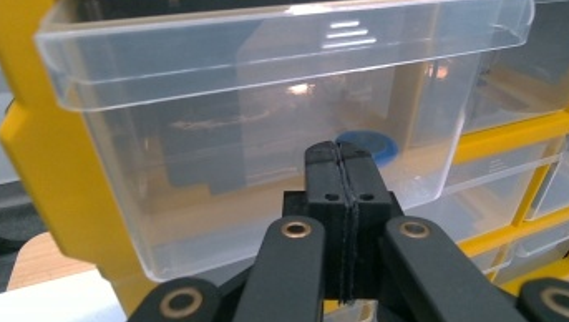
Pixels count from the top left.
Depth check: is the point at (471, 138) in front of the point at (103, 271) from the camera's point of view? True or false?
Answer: false
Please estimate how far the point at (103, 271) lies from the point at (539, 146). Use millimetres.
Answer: 232 mm
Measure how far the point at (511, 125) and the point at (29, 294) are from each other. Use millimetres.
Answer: 430 mm
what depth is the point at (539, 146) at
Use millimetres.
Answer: 206 mm
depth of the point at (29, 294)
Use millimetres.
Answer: 354 mm
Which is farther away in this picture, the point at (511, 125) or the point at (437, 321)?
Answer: the point at (511, 125)
